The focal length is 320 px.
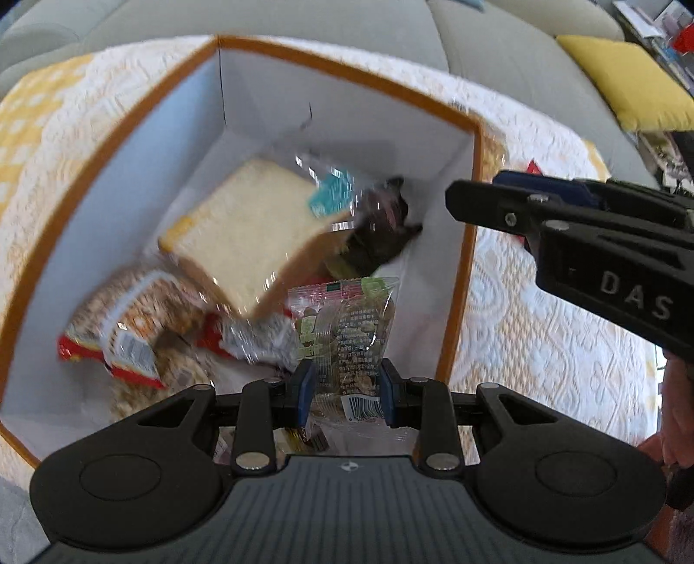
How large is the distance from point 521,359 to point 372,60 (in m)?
0.41

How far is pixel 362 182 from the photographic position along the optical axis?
28.2 cm

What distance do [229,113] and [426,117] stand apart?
174 mm

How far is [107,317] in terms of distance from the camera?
0.481 feet

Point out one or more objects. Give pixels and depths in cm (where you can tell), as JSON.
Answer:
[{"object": "clear snack packet", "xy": [347, 343]}, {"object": "open box", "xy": [471, 123], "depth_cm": 19.3}]

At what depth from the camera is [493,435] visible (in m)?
0.07

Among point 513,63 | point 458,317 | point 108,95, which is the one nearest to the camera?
point 458,317

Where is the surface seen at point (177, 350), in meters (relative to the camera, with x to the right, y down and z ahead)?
(-0.113, 0.040, 0.190)

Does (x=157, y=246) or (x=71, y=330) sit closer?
(x=71, y=330)

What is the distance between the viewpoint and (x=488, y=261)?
296mm

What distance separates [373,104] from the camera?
0.679ft

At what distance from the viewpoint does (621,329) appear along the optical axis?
0.33 metres

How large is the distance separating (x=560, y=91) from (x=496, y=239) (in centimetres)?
53.8

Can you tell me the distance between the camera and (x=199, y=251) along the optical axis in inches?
7.68

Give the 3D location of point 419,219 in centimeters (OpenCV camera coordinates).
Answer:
(6.0, -6.0, 26.6)

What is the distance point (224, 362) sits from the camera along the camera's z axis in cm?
20.8

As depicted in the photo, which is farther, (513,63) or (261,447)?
(513,63)

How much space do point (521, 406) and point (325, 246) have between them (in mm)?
164
